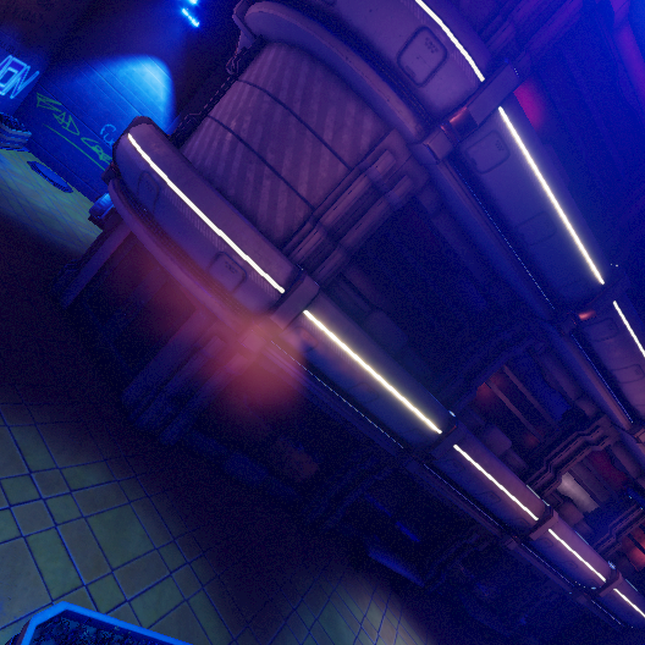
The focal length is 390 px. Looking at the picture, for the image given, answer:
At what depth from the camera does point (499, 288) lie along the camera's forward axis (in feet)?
30.6

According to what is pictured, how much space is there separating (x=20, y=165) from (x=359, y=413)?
15.8 metres

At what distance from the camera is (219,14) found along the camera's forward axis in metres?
16.9

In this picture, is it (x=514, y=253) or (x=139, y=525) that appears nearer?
(x=139, y=525)

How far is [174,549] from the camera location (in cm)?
620

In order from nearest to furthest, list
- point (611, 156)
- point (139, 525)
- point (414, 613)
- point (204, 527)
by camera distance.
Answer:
point (139, 525)
point (204, 527)
point (611, 156)
point (414, 613)

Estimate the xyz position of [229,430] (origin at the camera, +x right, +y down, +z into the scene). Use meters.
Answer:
(-2.25, 2.59, 9.11)

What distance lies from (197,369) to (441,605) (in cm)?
1148

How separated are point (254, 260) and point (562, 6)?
703 centimetres

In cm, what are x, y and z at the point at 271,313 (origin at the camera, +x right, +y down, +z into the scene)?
(-92, -15, 693)

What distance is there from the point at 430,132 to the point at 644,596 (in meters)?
20.1

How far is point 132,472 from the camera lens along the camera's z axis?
6815mm

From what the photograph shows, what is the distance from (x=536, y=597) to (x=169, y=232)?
17.5 meters

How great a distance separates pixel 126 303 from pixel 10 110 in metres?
13.7

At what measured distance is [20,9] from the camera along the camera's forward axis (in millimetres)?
12221

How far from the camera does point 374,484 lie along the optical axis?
10906 mm

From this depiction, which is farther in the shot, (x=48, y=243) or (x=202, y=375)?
(x=48, y=243)

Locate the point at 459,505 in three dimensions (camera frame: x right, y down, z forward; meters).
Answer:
(3.70, 4.97, 10.64)

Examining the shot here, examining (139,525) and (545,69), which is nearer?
(139,525)

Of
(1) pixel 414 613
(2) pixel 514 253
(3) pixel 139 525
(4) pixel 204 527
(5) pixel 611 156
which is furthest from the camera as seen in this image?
(1) pixel 414 613

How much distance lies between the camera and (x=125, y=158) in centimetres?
747

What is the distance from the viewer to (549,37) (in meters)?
7.48

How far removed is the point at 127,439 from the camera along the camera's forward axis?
739 centimetres
